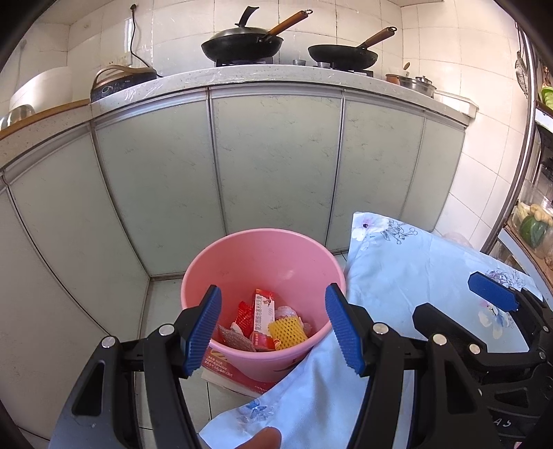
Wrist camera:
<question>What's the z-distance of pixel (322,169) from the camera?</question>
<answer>Roughly 67.6 cm.</answer>
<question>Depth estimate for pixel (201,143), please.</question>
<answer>Roughly 54.3 cm.</answer>
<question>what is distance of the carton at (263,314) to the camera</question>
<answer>Roughly 37.8 cm.</answer>
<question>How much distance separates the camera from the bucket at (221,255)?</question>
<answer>Roughly 35.1 cm.</answer>
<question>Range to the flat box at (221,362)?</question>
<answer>Roughly 38.5 cm.</answer>
